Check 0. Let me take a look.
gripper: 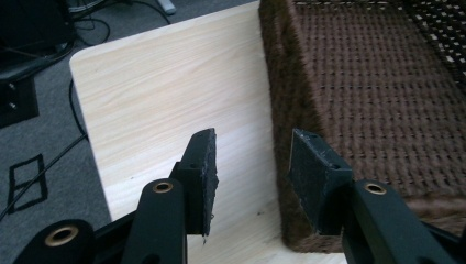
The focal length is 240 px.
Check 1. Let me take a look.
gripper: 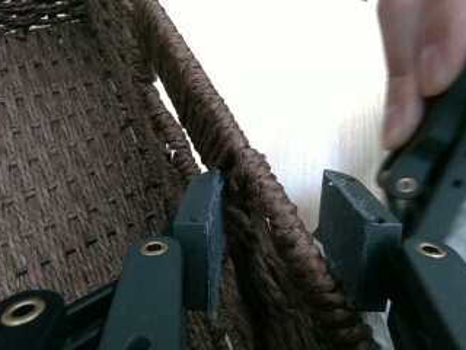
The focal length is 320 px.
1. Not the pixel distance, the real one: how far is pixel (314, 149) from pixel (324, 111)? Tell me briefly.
Estimated: 4.3 cm.
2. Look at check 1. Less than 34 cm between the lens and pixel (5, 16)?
Yes.
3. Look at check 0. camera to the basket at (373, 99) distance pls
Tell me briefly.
Approximately 29.2 cm.
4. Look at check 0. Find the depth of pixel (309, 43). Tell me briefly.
Estimated at 34.8 cm.
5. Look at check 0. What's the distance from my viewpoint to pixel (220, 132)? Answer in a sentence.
I'd estimate 26.8 cm.
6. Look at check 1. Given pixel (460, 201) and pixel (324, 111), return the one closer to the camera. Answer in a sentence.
Pixel (460, 201) is closer.
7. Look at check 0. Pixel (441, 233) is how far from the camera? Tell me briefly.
Close to 5.9 cm.
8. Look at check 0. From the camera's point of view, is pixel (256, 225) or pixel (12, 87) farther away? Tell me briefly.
pixel (12, 87)
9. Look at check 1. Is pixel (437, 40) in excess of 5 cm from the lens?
Yes.
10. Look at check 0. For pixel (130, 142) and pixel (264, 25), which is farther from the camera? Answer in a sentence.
Pixel (264, 25) is the more distant one.
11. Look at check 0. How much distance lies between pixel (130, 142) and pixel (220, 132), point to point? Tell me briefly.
Around 9.9 cm, point to point.
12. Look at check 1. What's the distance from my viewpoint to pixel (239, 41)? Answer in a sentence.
It's roughly 30.4 cm from the lens.
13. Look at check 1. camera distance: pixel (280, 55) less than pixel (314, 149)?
No.
